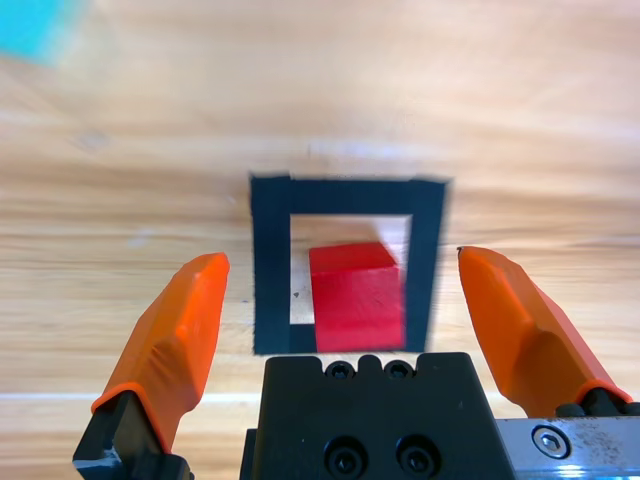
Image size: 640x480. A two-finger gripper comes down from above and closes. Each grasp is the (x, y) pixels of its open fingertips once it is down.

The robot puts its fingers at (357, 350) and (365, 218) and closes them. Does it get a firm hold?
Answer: Yes

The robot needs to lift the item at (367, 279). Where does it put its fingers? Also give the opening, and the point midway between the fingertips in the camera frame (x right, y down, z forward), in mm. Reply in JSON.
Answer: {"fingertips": [[290, 295], [409, 284]], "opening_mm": 63, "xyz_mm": [17, 25, 209]}

